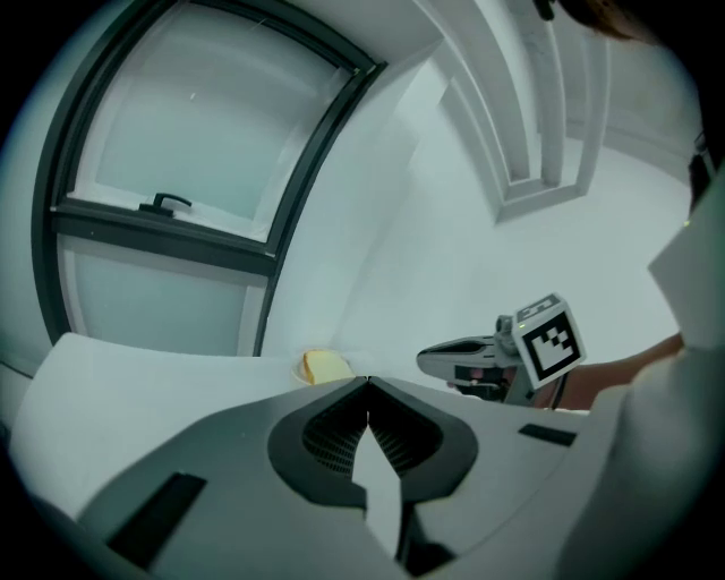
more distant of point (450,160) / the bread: Point (450,160)
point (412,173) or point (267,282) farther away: Point (267,282)
